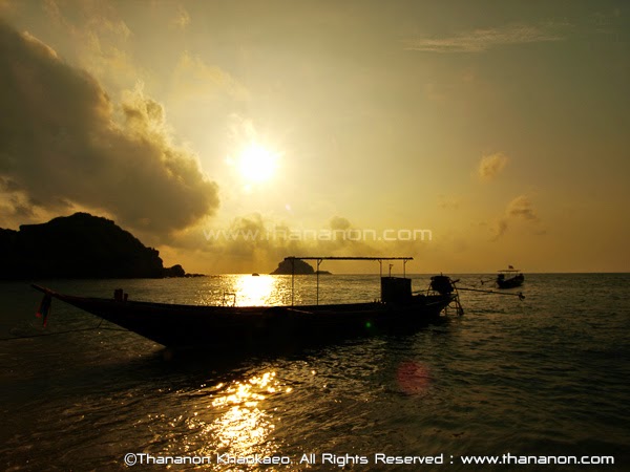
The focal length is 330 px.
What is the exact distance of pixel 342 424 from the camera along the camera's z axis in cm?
863

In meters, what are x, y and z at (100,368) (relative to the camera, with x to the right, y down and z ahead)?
(-9.27, 5.73, 14.40)

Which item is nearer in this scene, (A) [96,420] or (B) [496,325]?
(A) [96,420]

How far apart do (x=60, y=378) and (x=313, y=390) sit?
9.86 meters

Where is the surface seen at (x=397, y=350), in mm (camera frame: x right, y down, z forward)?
(4486, 6257, 18156)

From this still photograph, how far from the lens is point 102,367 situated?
14570 millimetres

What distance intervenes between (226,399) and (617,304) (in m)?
55.1

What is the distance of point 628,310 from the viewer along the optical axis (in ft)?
122

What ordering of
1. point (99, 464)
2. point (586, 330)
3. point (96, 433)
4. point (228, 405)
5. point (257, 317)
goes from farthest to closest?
point (586, 330) > point (257, 317) > point (228, 405) > point (96, 433) > point (99, 464)

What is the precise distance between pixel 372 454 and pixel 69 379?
12.0 meters

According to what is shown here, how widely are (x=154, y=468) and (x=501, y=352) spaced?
17143mm

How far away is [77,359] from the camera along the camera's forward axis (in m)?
15.9

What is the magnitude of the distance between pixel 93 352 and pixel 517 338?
25.2m

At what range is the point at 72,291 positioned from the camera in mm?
67312

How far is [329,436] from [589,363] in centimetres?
1455

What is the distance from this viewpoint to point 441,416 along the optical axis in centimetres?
913

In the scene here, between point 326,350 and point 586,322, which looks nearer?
point 326,350

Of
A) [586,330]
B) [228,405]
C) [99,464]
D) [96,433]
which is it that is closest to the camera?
[99,464]

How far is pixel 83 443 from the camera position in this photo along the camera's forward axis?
298 inches

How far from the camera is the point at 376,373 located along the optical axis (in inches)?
534

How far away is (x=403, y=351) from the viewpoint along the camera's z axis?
17906 mm

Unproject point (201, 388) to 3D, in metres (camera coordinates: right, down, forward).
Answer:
(-3.95, 5.30, 11.57)
